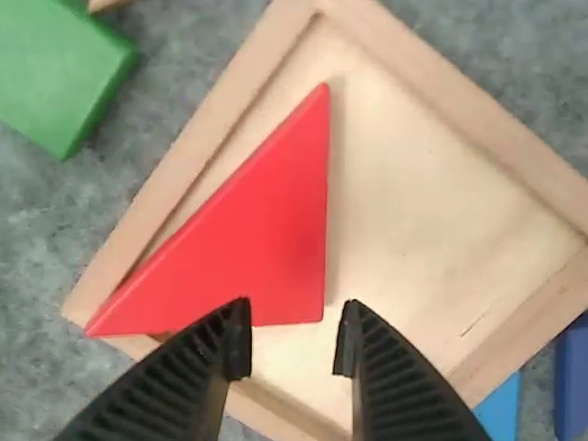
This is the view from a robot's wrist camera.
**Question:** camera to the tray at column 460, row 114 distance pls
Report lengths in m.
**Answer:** The tray at column 460, row 114 has a depth from the camera of 0.139 meters.

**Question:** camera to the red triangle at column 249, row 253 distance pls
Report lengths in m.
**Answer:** The red triangle at column 249, row 253 has a depth from the camera of 0.152 meters.

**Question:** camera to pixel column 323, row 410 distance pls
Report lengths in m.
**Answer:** Pixel column 323, row 410 has a depth from the camera of 0.175 meters.

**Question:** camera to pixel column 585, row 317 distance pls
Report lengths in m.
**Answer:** Pixel column 585, row 317 has a depth from the camera of 0.165 meters.

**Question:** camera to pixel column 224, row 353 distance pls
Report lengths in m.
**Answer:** Pixel column 224, row 353 has a depth from the camera of 0.112 meters.

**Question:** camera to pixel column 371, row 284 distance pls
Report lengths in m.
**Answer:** Pixel column 371, row 284 has a depth from the camera of 0.164 meters.

